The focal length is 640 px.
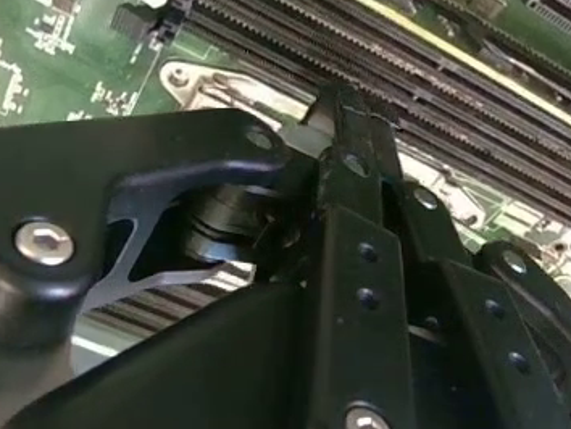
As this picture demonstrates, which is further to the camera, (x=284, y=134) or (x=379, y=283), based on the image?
(x=284, y=134)

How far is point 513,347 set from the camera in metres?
0.085

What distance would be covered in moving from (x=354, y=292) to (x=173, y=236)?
36 millimetres

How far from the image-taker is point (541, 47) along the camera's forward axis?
0.150m

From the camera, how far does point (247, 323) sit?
0.262ft

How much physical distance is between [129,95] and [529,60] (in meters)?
0.103

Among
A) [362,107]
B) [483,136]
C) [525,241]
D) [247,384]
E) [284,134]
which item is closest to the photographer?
[247,384]

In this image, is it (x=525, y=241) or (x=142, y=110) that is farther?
(x=525, y=241)

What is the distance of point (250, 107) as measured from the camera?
16.7cm

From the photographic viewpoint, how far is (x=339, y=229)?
9.3 cm

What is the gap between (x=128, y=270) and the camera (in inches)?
3.82

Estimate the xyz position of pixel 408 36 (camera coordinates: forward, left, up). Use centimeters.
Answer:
(14.7, -2.9, 4.2)

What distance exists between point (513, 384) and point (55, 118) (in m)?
0.145

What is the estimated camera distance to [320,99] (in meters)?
0.151

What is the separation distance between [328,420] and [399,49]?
108 mm

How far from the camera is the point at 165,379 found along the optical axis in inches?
2.67

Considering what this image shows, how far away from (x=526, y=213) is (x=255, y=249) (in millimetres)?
109

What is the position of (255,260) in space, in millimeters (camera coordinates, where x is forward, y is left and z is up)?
(111, 5, -8)

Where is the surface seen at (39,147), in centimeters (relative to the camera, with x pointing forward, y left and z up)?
(8.3, 3.2, 0.9)

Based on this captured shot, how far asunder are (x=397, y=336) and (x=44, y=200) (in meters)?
0.045

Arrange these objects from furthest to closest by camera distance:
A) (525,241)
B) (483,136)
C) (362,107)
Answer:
(525,241) → (483,136) → (362,107)

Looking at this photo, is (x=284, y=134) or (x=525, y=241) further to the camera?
(x=525, y=241)

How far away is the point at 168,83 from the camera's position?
6.49 inches
